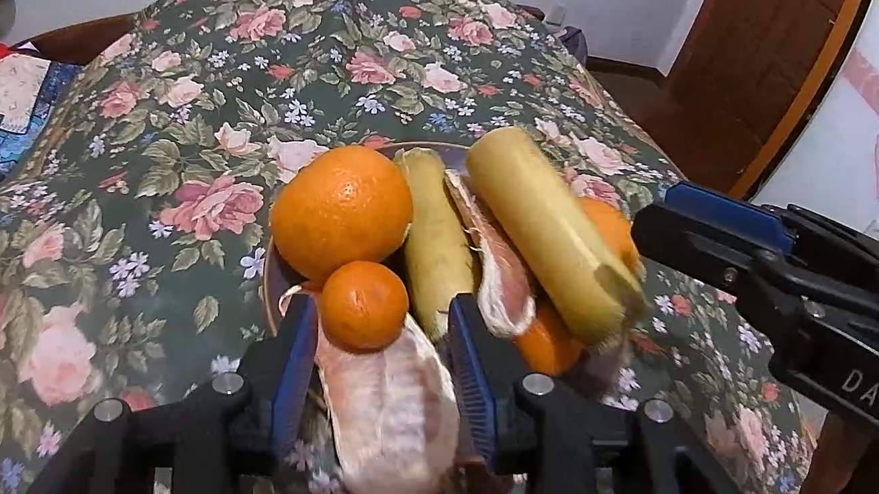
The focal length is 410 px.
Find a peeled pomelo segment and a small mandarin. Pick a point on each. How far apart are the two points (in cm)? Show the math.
Peeled pomelo segment: at (390, 420), depth ~ 13.3 cm
Small mandarin: at (364, 306), depth ~ 14.8 cm
Difference in the image plane ~ 4.1 cm
Depth difference = 14.8 - 13.3 = 1.5 cm
Total distance = sqrt(difference in the image plane**2 + depth difference**2) = sqrt(4.1**2 + 1.5**2) = 4.4 cm
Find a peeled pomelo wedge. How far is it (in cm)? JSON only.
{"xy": [496, 265], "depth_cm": 15.9}
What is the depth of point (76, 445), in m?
0.050
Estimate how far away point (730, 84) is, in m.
1.424
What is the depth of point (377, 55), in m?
0.400
